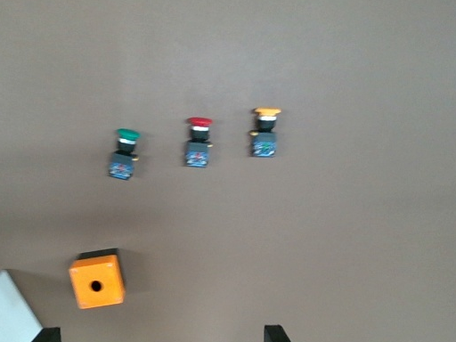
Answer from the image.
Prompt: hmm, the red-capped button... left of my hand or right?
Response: Right

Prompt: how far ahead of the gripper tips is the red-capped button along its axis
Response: 400 mm

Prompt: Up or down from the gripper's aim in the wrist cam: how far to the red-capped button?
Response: Up: 150 mm

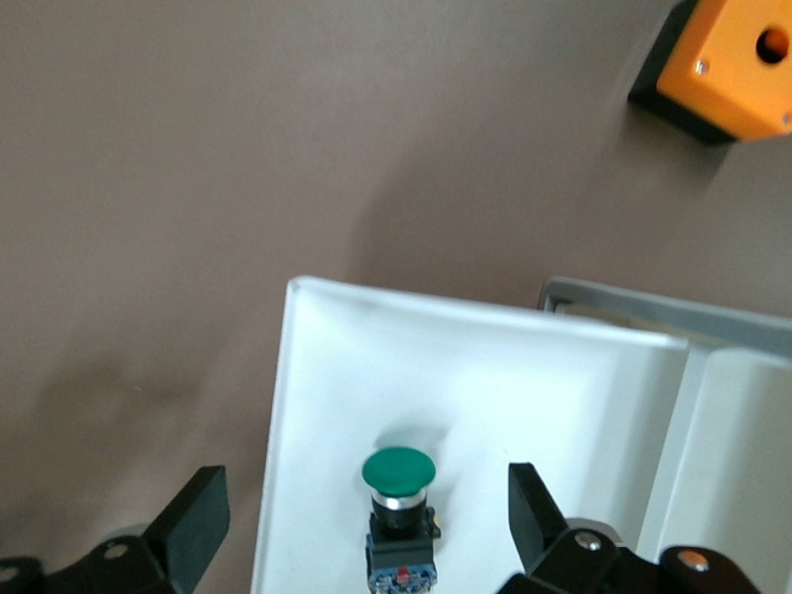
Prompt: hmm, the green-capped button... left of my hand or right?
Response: Right

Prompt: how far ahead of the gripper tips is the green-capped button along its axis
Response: 91 mm

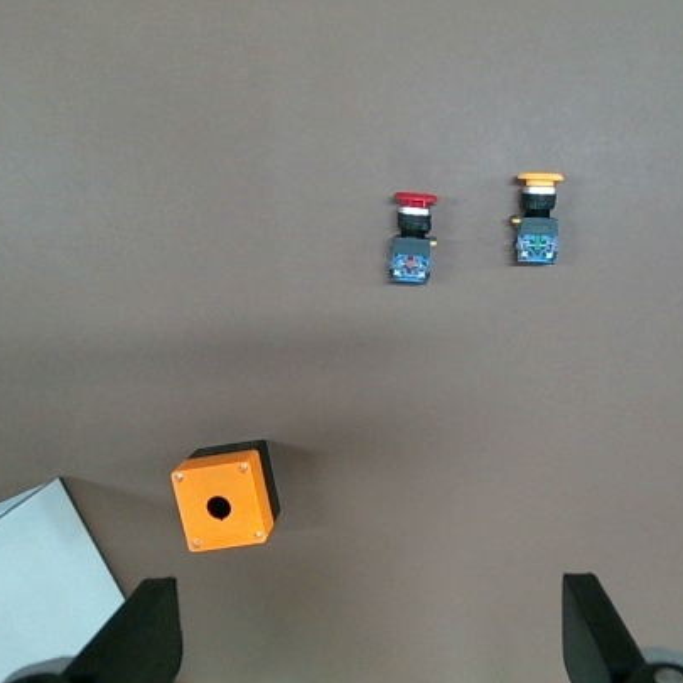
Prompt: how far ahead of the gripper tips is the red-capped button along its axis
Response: 415 mm

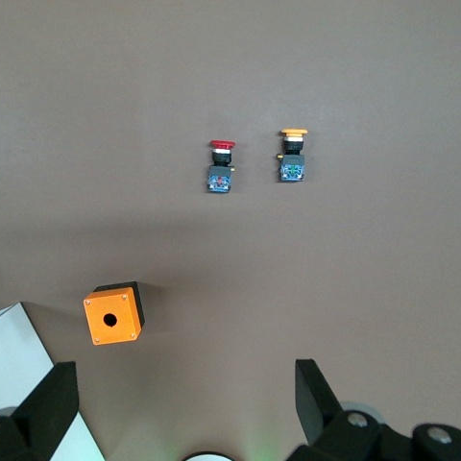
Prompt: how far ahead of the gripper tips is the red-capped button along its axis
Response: 410 mm

